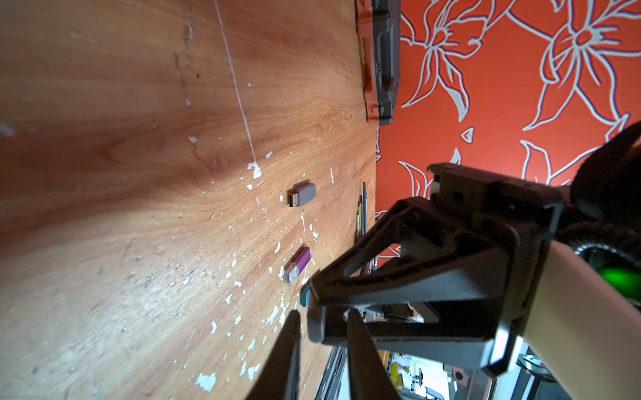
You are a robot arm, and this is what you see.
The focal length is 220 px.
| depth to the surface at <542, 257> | 11cm |
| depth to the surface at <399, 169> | 74cm |
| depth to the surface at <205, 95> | 13cm |
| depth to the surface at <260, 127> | 18cm |
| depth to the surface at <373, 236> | 14cm |
